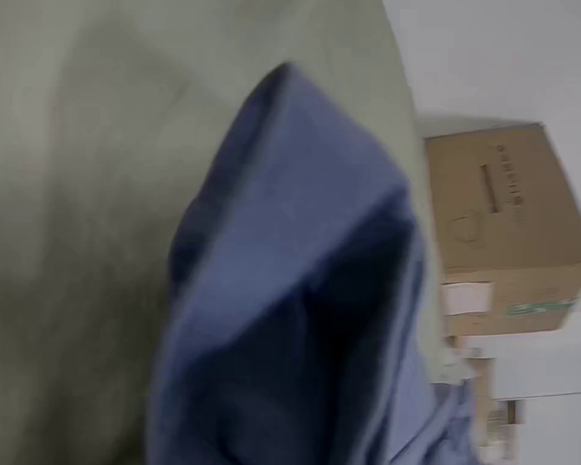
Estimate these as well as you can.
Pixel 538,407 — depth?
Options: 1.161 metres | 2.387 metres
2.387 metres
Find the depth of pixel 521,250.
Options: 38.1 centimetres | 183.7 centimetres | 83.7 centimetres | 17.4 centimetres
83.7 centimetres
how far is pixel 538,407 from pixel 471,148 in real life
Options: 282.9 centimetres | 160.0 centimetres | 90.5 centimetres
282.9 centimetres
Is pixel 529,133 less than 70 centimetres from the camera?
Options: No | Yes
No
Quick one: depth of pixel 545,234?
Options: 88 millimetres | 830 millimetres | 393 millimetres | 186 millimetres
830 millimetres
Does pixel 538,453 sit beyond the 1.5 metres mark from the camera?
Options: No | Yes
Yes
